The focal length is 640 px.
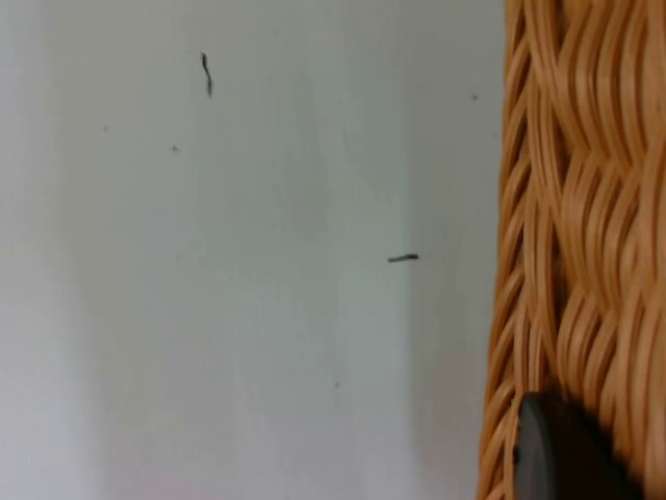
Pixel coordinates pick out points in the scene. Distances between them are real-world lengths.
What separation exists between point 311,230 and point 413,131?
2.11 inches

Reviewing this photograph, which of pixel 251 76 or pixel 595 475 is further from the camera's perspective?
pixel 251 76

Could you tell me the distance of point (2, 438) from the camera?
205mm

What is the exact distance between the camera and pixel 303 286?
9.42 inches

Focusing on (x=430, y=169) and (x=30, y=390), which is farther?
(x=430, y=169)

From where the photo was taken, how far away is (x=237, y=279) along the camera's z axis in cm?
22.9

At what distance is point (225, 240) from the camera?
0.741 ft

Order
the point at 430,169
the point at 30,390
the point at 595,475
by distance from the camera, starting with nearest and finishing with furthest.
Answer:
the point at 595,475, the point at 30,390, the point at 430,169

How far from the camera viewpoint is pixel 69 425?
0.213 m

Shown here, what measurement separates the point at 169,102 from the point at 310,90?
0.049 metres

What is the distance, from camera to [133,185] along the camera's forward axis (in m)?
0.211

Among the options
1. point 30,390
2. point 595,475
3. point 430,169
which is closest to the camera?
point 595,475

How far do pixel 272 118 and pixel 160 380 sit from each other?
10.0 cm

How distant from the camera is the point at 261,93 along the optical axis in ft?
0.733

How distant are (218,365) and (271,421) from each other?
0.103 ft

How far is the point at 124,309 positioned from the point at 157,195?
4.0 centimetres

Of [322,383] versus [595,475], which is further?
[322,383]

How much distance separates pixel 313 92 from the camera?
22.6 centimetres

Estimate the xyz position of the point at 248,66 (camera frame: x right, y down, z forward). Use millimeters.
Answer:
(-30, -67, 220)

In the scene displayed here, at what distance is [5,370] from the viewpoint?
7.99 inches

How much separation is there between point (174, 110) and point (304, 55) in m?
0.049

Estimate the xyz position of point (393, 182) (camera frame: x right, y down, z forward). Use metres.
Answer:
(0.021, -0.030, 0.240)

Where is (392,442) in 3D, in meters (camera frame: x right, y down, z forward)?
(0.023, 0.075, 0.265)
